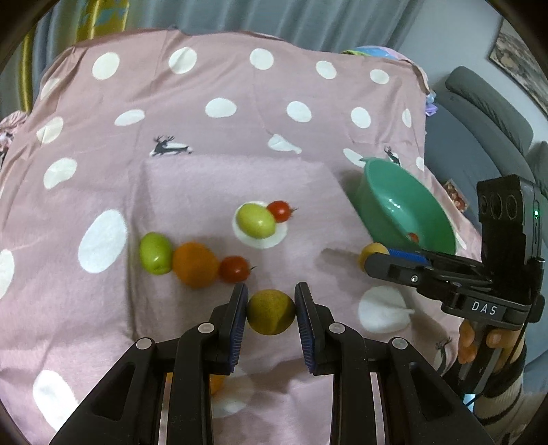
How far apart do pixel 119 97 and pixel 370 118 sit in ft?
2.212

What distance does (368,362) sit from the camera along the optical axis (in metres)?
0.057

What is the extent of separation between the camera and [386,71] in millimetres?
466

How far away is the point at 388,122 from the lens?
0.511 m

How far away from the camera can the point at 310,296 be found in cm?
10.3

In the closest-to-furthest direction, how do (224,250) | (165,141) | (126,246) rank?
(126,246) → (224,250) → (165,141)

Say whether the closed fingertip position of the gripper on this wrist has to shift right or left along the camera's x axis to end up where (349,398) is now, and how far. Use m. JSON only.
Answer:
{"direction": "right", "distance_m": 0.023}

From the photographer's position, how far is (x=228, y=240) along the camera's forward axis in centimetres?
23.2

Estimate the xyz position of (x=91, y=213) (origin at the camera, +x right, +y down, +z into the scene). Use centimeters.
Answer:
(-20.8, -2.3, 17.7)

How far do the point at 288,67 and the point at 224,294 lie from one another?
1.875ft

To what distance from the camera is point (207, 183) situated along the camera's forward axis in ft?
0.839

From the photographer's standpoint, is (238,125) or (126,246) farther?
(238,125)

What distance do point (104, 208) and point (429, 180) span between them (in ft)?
2.870

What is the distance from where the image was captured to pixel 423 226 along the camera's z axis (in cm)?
33.7

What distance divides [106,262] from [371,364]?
211 mm

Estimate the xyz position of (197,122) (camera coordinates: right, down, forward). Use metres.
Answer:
(-0.146, -0.219, 0.356)

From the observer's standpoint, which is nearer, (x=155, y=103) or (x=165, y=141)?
(x=165, y=141)

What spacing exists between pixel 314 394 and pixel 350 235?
192 mm

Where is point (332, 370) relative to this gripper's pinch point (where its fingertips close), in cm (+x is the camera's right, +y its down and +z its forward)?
(2.3, 1.8, -6.5)

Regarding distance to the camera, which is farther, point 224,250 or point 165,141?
point 165,141

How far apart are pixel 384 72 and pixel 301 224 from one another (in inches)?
25.73

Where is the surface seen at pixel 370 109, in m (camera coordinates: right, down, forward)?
(0.303, -0.381, 0.510)

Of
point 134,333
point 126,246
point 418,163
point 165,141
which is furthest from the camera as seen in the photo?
point 418,163

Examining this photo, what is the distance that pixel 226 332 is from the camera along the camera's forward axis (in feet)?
0.251

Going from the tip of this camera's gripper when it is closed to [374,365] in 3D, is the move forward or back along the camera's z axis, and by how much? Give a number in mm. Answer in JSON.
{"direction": "back", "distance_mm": 70}

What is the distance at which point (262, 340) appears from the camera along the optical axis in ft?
0.588

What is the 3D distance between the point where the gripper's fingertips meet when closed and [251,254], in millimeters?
103
